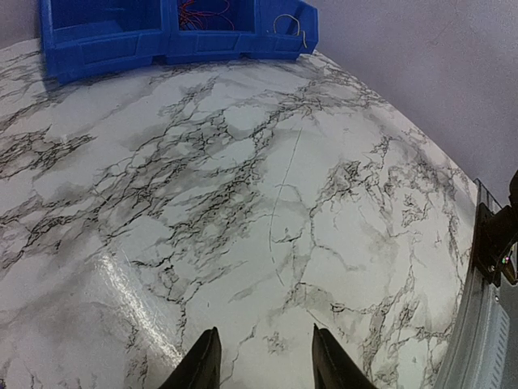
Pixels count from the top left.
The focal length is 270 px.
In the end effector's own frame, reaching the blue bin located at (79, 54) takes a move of 20.2 centimetres left, 13.8 centimetres up and 20.3 centimetres forward.
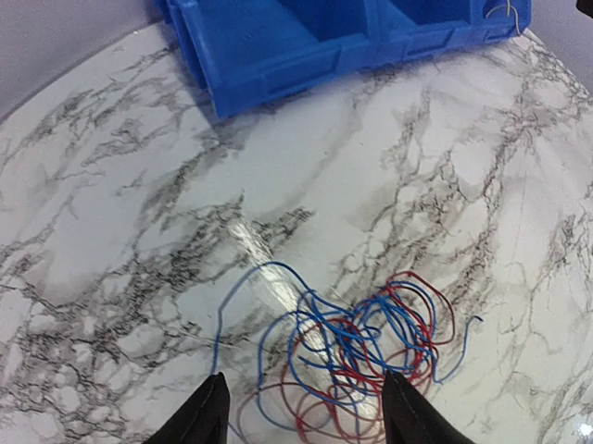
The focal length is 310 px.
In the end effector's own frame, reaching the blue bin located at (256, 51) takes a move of 4.9 centimetres left, 13.4 centimetres up and 27.3 centimetres forward.
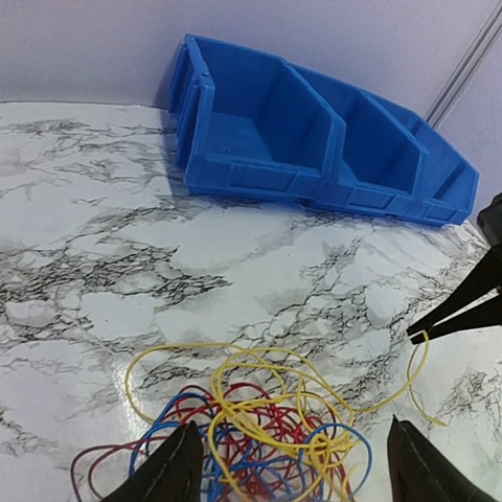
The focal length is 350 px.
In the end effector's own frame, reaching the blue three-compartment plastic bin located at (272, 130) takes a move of 3.0 centimetres left, 5.3 centimetres up and 43.8 centimetres forward.
